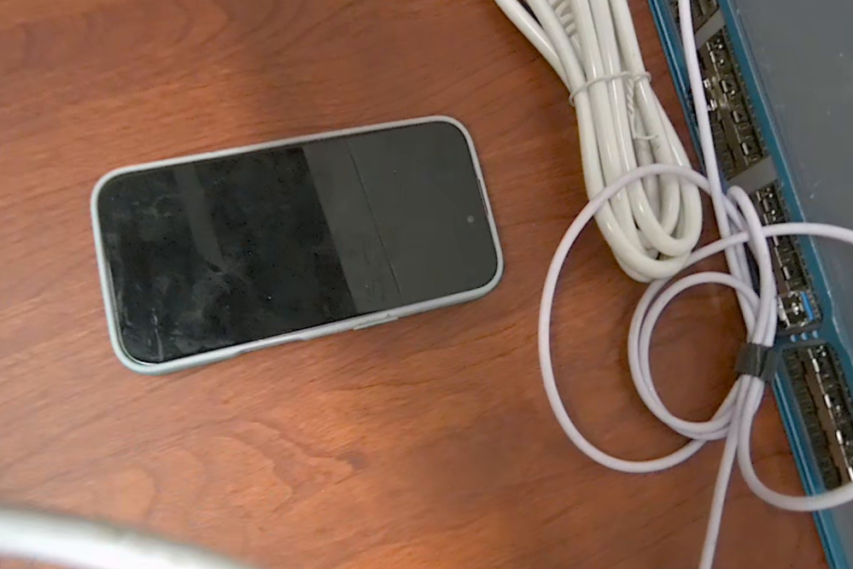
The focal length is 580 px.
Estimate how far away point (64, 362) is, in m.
0.208
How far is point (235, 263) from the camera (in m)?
0.217
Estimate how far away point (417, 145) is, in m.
0.240
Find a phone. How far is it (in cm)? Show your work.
Position in the image: (283, 241)
Endpoints: (101, 277), (489, 207)
Size in pixels = √((489 - 101)² + (277 - 207)²) = 394 px
Physical size ≈ 15.0 cm
Depth = focal length × physical size / size in pixels = 580 × 15.0 / 394 = 22.1 cm
